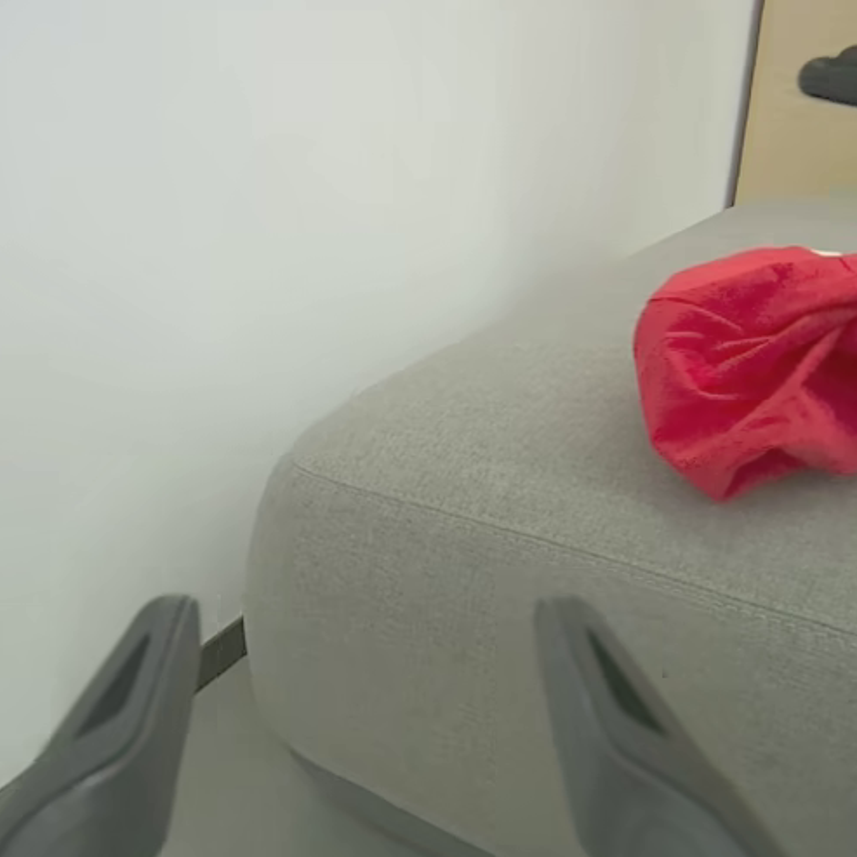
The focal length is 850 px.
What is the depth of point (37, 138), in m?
0.565
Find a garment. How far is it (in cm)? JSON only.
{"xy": [800, 362], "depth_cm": 38.8}
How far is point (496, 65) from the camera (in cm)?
96.6
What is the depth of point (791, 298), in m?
0.390
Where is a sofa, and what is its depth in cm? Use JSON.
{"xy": [837, 630], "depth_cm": 36.4}
